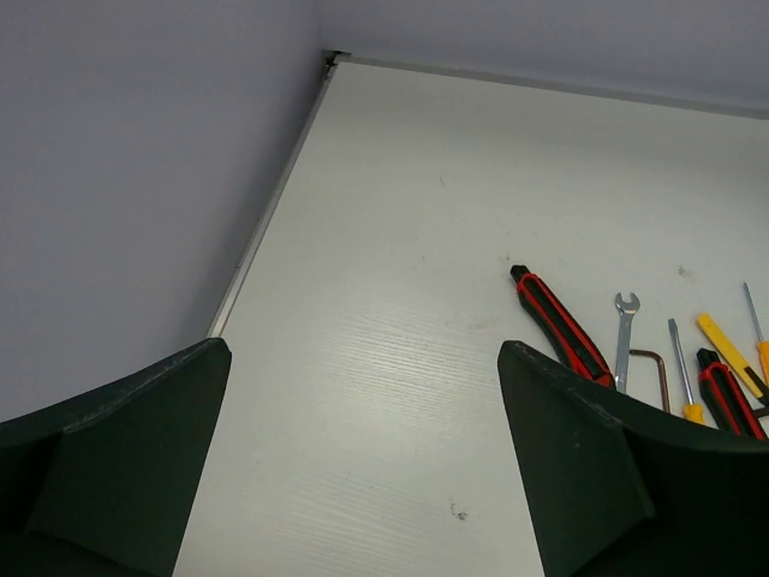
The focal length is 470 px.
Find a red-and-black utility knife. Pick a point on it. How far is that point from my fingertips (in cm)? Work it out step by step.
Where the fingertips would meet: pixel (362, 349), depth ≈ 14.9 cm
Red-and-black utility knife: pixel (578, 354), depth ≈ 45.8 cm
Ahead = object depth - fingertip depth = 45.8 - 14.9 = 30.9 cm
Right of the fingertips ≈ 20.0 cm
Down from the fingertips ≈ 4.0 cm
Total distance = √(ahead² + right² + down²) = √(30.9² + 20.0² + 4.0²) = 37.0 cm
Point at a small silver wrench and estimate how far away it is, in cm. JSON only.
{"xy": [629, 309], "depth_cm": 49.3}
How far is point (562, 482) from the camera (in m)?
0.10
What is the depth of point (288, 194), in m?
0.60
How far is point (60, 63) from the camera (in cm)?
30.6
